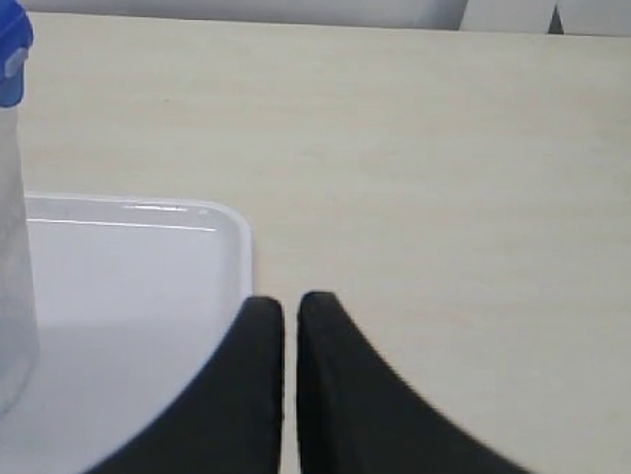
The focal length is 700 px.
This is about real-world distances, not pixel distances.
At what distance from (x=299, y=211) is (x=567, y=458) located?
0.679 feet

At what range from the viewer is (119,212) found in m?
0.426

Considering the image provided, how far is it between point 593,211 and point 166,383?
32.3 centimetres

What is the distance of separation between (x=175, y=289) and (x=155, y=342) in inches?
1.59

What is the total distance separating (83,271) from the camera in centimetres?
39.0

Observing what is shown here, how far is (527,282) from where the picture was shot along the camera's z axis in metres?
0.436

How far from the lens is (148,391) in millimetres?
333

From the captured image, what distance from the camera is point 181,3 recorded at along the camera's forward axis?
27.24 inches

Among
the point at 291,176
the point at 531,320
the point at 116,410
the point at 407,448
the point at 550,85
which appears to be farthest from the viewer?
the point at 550,85

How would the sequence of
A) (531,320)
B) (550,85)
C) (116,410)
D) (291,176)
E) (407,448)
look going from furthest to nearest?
(550,85), (291,176), (531,320), (116,410), (407,448)

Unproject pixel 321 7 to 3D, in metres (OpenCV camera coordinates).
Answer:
(0.006, -0.238, 0.720)

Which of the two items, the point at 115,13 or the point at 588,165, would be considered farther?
the point at 115,13

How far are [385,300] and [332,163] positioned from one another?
136mm

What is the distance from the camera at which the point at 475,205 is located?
0.493 m

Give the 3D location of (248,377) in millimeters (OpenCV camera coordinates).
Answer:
(-8, 17, 88)

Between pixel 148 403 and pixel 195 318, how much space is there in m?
0.057

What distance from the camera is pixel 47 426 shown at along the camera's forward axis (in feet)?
1.023

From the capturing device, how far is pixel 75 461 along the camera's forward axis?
300 millimetres

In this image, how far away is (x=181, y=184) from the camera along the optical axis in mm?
465

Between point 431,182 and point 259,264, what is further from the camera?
point 431,182

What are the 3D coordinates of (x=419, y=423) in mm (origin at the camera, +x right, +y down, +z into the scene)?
(11, 20, 78)

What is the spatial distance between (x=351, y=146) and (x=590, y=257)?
0.179 meters
